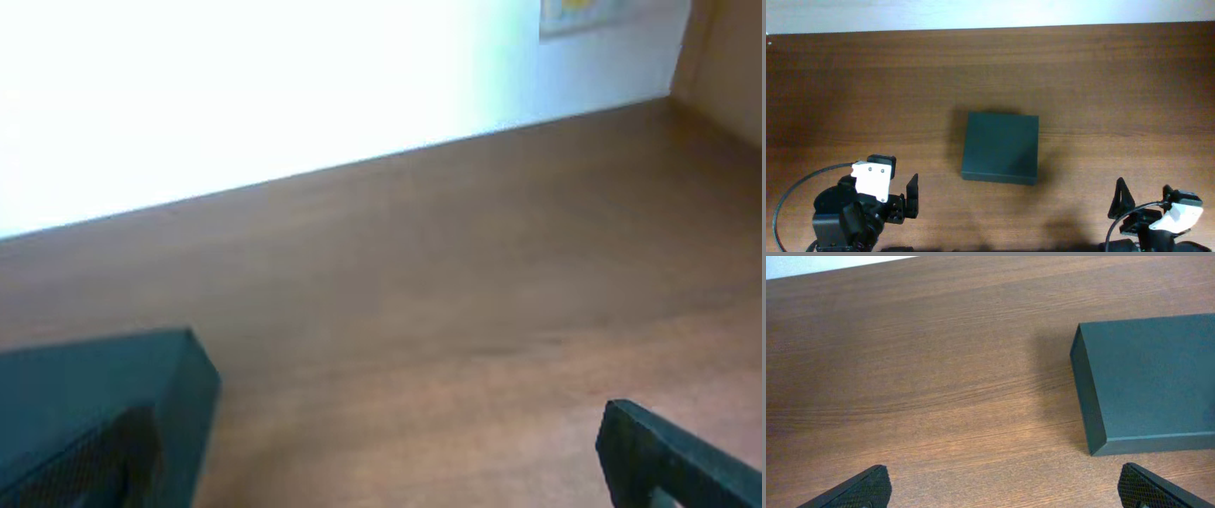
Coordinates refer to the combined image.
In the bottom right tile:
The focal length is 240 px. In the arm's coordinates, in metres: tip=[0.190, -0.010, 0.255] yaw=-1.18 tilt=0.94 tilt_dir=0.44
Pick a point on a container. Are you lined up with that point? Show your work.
Container: at (1159, 379)
Where the gripper would land if lowered vertically: (1016, 505)
Gap right in the picture ~ 0.189 m
Gap up in the picture ~ 0.147 m
Picture right, in the arm's axes = (cos(yaw), sin(yaw)) = (cos(-1.18), sin(-1.18)) = (0.381, -0.925)
Picture up, in the arm's axes = (-sin(yaw), cos(yaw)) = (0.925, 0.381)
Move = gap right * picture right + gap up * picture up = 0.189 * (0.381, -0.925) + 0.147 * (0.925, 0.381) = (0.208, -0.119) m
Target = tip + move = (0.190, -0.010) + (0.208, -0.119) = (0.398, -0.129) m
Length of the move = sqrt(0.208**2 + (-0.119)**2) = 0.240 m
Lined up (within 0.02 m)? 0.240 >= 0.02, so no
